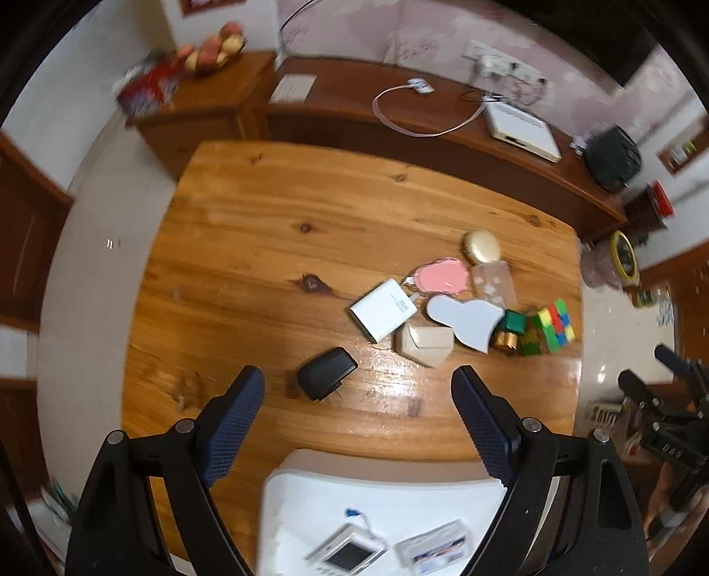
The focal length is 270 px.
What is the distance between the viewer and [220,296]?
0.903 ft

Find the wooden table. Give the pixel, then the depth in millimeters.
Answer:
(266,231), 296 millimeters

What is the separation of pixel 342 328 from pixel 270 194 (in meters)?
0.186

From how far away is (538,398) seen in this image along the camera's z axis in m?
0.284

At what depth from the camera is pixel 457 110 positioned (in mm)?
755

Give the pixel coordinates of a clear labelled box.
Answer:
(437, 547)

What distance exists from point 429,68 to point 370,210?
97.7 centimetres

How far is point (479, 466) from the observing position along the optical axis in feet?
0.778

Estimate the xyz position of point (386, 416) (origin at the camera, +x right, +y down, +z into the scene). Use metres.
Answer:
(0.032, 0.126, 0.266)

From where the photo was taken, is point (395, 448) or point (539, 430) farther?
point (395, 448)

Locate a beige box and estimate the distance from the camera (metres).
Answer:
(426, 344), 0.262 metres

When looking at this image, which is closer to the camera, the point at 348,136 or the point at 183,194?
the point at 183,194

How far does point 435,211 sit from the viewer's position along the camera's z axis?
0.324m

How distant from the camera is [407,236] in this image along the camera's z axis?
31.2 cm

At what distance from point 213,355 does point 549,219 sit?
51.2 centimetres

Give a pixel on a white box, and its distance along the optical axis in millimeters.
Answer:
[383, 309], 263 millimeters

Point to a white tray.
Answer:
(399,492)

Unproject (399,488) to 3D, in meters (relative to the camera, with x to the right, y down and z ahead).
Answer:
(0.036, 0.156, 0.179)

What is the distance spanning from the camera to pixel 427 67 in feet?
2.547

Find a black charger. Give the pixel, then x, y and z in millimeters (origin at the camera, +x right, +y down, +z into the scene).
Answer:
(326, 373), at (-28, 73, 248)

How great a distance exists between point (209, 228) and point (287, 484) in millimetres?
308

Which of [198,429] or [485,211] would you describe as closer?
[198,429]

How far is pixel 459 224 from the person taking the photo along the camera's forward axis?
0.324m
